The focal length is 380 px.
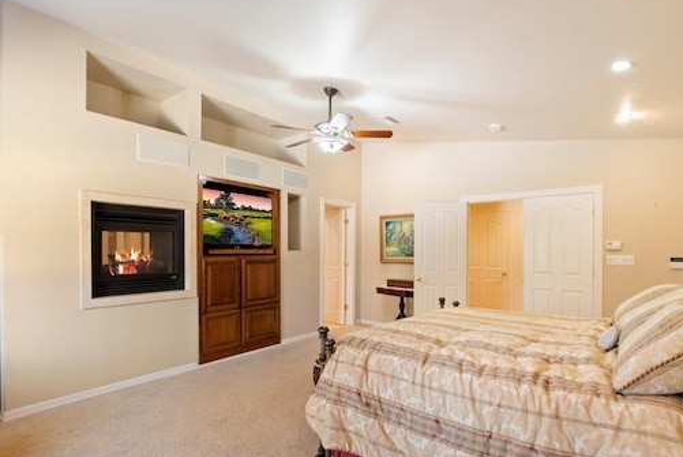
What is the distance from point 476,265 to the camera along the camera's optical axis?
22.9ft

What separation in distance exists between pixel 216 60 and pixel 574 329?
12.1 ft

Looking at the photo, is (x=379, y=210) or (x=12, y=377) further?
(x=379, y=210)

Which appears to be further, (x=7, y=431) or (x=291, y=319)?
(x=291, y=319)

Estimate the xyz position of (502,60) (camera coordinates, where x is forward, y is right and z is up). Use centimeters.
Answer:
(307, 122, 127)

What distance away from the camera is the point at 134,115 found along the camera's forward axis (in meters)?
4.18

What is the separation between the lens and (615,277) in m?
4.74

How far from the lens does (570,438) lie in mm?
1449

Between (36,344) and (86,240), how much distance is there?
903 millimetres

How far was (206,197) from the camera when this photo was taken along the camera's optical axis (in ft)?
14.1

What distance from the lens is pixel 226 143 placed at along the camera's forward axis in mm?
5085

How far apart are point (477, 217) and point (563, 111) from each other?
126 inches

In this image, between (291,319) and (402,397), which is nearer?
(402,397)

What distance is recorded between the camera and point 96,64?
3.52 m

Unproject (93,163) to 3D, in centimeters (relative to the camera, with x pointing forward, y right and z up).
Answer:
(332, -218, 57)

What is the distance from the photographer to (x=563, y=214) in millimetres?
5071

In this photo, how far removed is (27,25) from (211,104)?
68.2 inches

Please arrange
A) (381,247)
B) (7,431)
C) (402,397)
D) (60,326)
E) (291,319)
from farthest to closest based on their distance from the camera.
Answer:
(381,247) > (291,319) > (60,326) > (7,431) > (402,397)

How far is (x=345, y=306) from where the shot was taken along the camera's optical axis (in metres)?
6.54

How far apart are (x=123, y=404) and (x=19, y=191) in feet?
6.18

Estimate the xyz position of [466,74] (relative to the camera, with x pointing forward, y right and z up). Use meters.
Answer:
(3.36, 1.05, 1.29)

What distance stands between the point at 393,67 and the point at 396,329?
7.22 ft

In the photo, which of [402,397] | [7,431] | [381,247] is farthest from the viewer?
[381,247]
